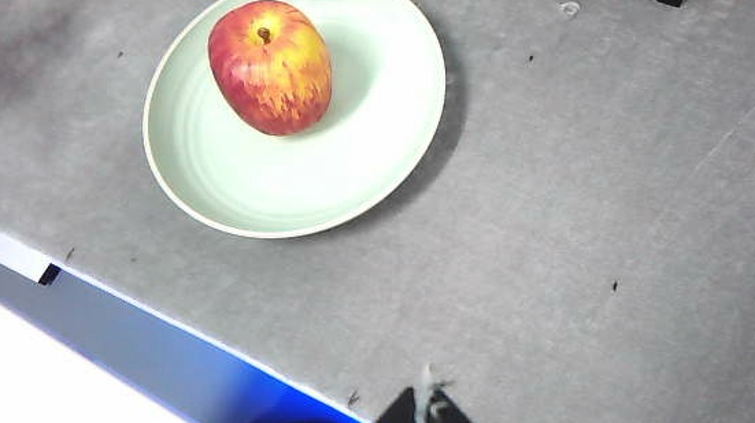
Should someone behind the camera, looking the same way, grab the plate seen at (247,182) with their right or left hand to avoid reaching across their body?
left
Say someone nudges the plate seen at (247,182) straight toward the middle of the picture. Would it slide left or right?
right
